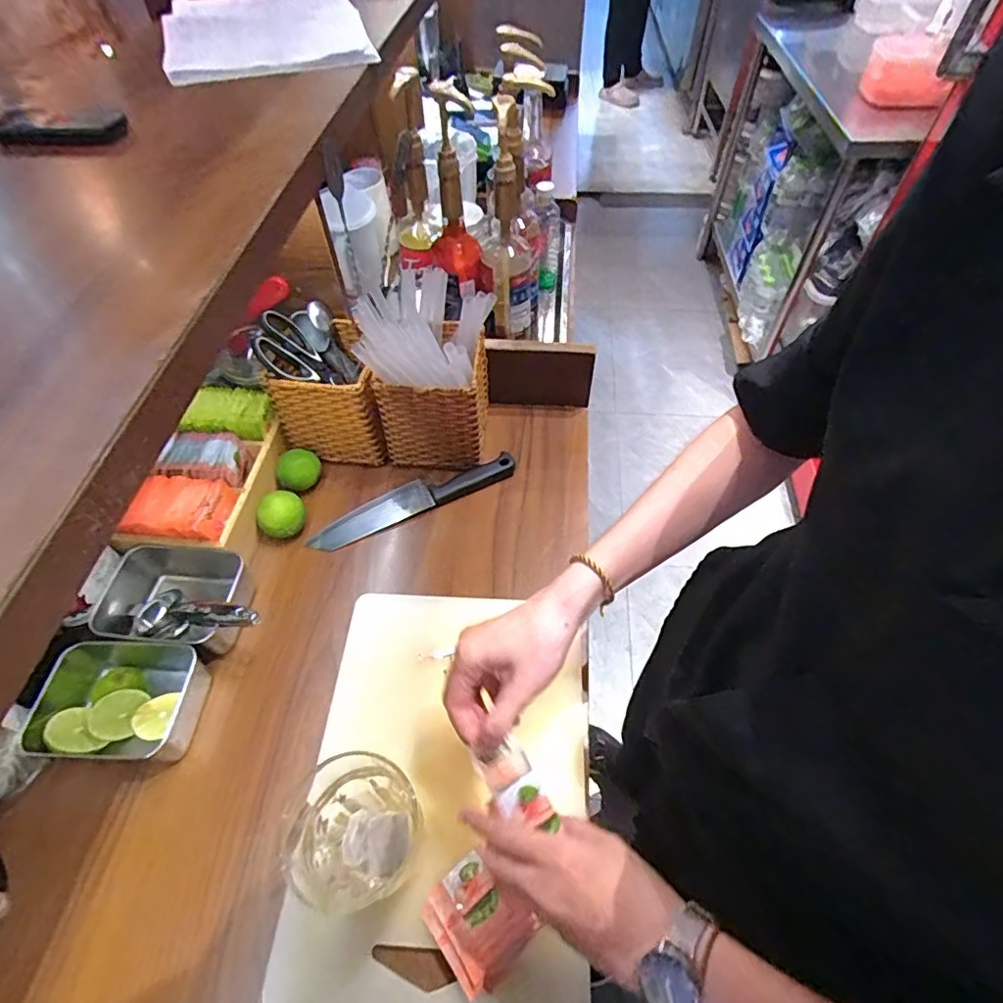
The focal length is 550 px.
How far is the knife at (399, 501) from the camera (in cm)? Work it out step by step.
Edges: (307, 544), (512, 457)
True span parallel to the image plane ≈ 28.1 cm
Span in the image = sqrt((512 - 307)^2 + (544 - 457)^2) = 223 px
Distance = focal length * true span / span in the image = 550 * 28.1 / 223 = 69.3 cm
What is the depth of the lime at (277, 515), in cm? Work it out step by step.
Edges: (255, 515), (306, 515)
True span parallel to the image plane ≈ 6.1 cm
Span in the image = 306 - 255 = 51 px
Distance = focal length * true span / span in the image = 550 * 6.1 / 51 = 65.8 cm
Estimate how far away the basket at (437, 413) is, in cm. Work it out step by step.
Edges: (478, 338), (478, 462)
True span parallel to the image plane ≈ 16.0 cm
Span in the image = 462 - 338 = 124 px
Distance = focal length * true span / span in the image = 550 * 16.0 / 124 = 71.0 cm
